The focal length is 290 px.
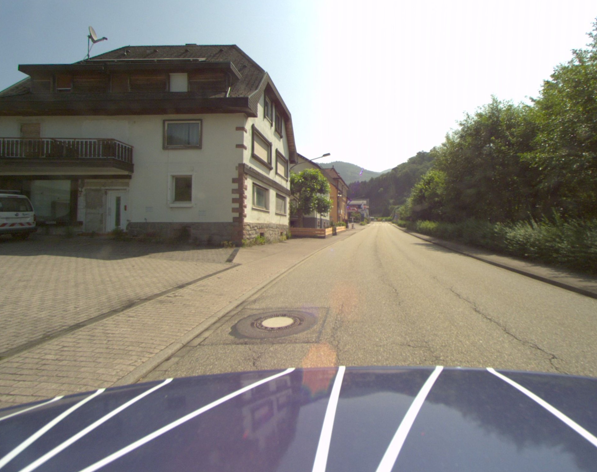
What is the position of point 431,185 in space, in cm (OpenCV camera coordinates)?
(1799, -678, 3610)

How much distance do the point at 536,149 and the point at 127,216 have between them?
19.7 metres

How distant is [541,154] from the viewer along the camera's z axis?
11748mm

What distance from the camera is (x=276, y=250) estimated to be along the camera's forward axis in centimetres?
1543

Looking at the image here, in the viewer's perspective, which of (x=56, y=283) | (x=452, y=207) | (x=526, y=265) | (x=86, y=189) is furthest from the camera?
(x=452, y=207)

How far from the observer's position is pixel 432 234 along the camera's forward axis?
26.3 meters

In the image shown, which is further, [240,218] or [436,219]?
[436,219]

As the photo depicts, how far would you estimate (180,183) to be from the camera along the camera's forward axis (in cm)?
1766

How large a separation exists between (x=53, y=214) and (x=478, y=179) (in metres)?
24.3

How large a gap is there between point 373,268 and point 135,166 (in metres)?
12.3

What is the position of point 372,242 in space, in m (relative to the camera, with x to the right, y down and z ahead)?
(6.08, 0.57, 22.44)

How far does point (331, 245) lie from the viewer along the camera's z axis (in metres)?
19.7

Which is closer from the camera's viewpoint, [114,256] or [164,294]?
[164,294]

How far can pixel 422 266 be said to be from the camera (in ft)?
34.4

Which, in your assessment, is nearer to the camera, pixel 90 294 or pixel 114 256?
pixel 90 294

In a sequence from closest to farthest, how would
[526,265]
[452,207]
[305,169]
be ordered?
[526,265] < [452,207] < [305,169]

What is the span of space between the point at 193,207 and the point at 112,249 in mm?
3578

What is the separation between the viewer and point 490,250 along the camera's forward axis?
1282 centimetres

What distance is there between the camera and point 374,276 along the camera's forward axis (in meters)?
8.85

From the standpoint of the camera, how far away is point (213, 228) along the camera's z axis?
1441cm

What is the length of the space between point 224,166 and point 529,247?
13350 mm

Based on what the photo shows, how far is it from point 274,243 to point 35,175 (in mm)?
11864

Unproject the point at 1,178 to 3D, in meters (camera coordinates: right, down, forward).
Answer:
(-14.00, -2.80, 16.18)
